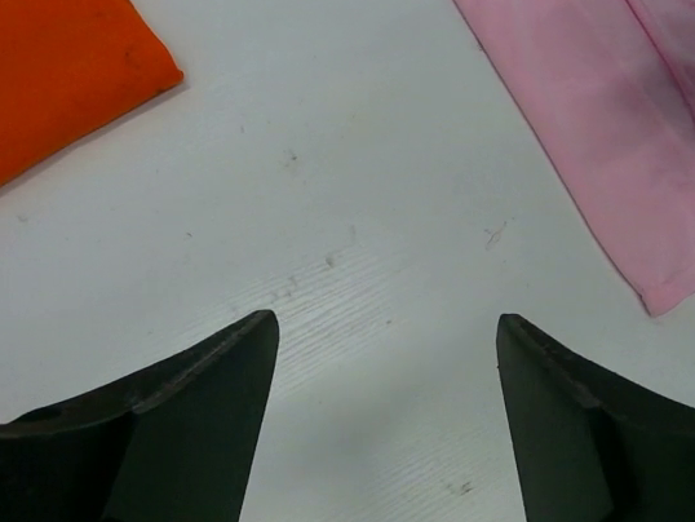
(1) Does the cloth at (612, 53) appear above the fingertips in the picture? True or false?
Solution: True.
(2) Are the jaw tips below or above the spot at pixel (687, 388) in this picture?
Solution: Above.
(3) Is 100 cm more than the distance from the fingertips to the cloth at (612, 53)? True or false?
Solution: True.
